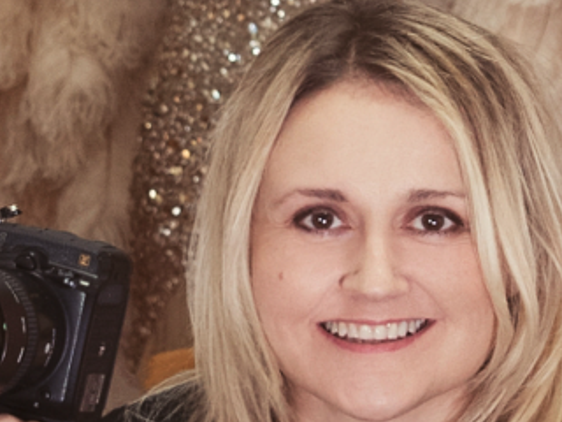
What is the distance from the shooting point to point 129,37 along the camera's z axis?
5.99ft

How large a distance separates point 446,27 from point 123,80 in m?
0.84

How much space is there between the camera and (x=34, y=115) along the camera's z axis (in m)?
1.78

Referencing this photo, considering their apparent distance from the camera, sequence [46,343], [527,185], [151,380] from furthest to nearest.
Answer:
[151,380] → [527,185] → [46,343]

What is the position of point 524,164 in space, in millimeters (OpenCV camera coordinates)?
(188, -36, 1041)

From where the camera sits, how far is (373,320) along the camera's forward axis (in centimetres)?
103

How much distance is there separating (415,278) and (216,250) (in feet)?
0.60

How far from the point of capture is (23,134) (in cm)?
179

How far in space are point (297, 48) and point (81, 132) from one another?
2.48ft

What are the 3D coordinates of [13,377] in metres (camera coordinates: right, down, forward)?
(-0.17, 0.10, 0.85)

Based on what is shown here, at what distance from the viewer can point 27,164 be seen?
1.79 meters

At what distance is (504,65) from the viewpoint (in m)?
1.06

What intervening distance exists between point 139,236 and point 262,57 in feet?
2.43

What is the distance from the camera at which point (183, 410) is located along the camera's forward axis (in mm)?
1278

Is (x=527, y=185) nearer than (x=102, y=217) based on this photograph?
Yes

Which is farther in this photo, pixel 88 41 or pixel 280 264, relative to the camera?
pixel 88 41

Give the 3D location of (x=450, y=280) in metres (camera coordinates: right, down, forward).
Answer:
(0.13, 0.05, 1.03)

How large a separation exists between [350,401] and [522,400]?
0.15m

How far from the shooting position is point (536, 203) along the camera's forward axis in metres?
1.05

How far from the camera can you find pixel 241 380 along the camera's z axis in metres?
1.17

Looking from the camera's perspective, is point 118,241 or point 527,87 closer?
point 527,87

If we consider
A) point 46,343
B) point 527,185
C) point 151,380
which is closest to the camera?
point 46,343

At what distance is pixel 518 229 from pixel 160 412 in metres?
0.44
